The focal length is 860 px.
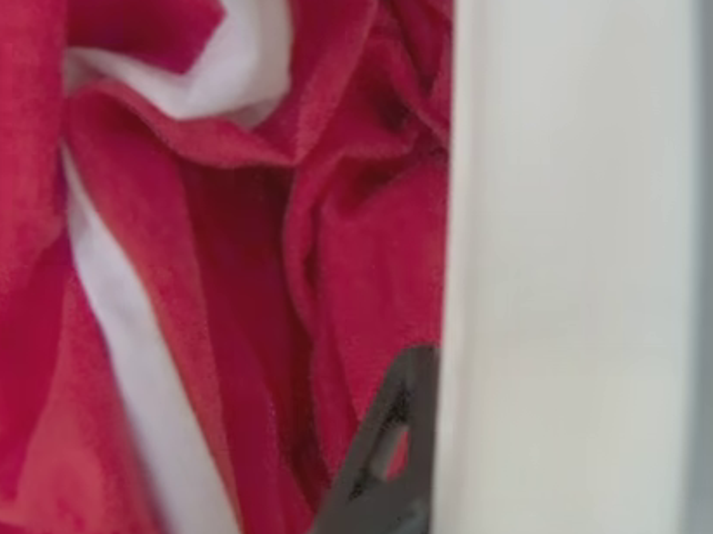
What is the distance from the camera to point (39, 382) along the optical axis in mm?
114

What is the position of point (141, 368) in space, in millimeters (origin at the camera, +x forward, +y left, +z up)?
(111, 26, -13)

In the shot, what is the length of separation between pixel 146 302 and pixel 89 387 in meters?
0.012

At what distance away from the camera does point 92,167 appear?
109 mm

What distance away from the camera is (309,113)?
11.0cm

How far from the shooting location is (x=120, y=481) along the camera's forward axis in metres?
0.109

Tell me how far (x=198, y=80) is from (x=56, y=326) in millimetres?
36

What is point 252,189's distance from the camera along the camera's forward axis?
0.124 metres

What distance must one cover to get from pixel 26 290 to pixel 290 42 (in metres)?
0.044

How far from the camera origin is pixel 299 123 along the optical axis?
0.111 m

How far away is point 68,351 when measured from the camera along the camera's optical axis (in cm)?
11.2

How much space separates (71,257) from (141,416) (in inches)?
0.85

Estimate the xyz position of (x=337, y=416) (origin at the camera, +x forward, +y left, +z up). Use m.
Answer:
(0.128, 0.003, -0.022)

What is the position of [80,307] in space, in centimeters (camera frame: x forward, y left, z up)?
(11.3, 3.4, -0.5)

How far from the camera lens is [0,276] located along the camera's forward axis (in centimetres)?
10.8

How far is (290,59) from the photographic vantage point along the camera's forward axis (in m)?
0.103
